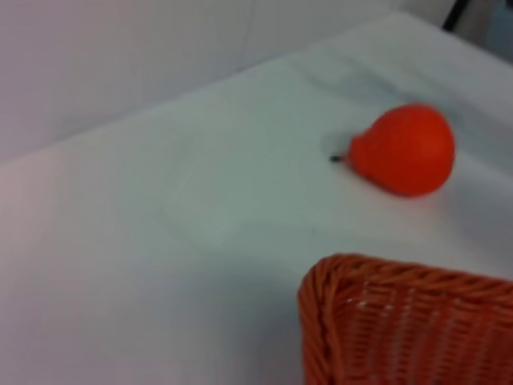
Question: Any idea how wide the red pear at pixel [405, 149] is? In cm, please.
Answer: Best guess: 8.5 cm.

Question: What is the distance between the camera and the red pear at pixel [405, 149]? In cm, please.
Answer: Roughly 43.0 cm from the viewpoint.

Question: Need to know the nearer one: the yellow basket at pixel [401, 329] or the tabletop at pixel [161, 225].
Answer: The yellow basket, by the look of it.

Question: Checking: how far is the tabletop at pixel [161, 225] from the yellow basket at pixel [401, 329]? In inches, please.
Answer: Roughly 7.2 in.

